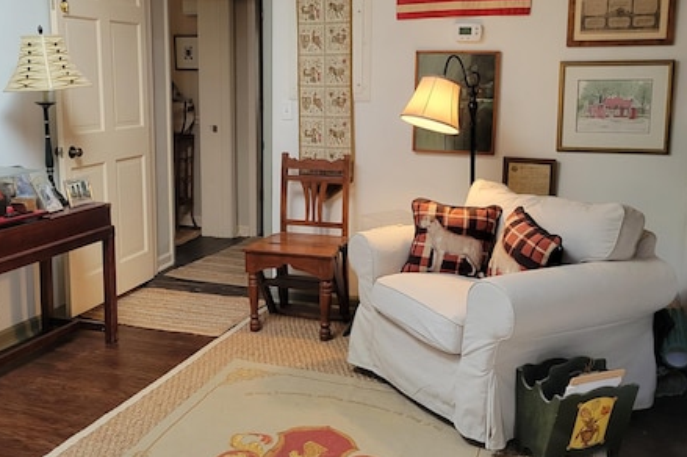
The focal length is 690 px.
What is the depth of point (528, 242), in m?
2.759
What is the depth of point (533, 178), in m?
3.693
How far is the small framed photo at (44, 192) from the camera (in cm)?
313.7
